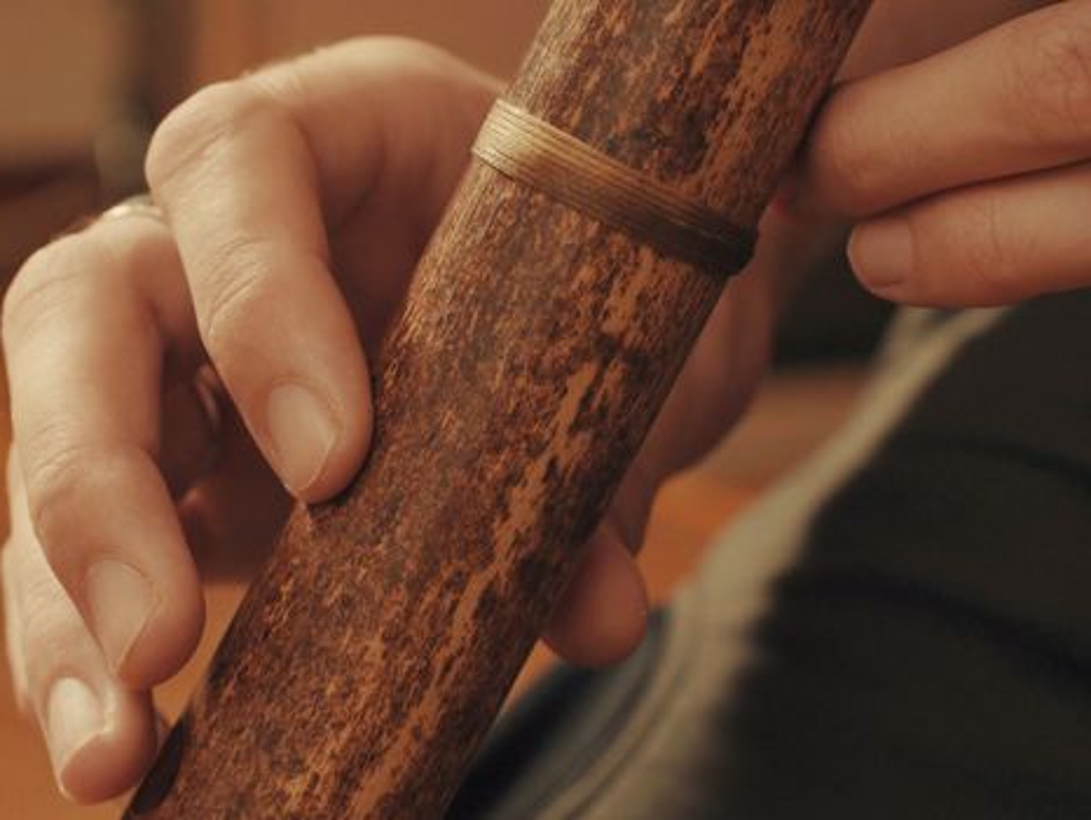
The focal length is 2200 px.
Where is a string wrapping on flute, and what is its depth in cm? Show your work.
Location: (609, 190)
Edge pixels: (483, 127), (748, 261)
Size in pixels = √((748 - 483)² + (261 - 127)²) = 297 px
Real size ≈ 4.0 cm
Distance from the camera = focal length × real size / size in pixels = 2200 × 4.0 / 297 = 29.6 cm
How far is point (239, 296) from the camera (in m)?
0.338
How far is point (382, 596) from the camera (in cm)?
30.3
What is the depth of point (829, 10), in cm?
29.7
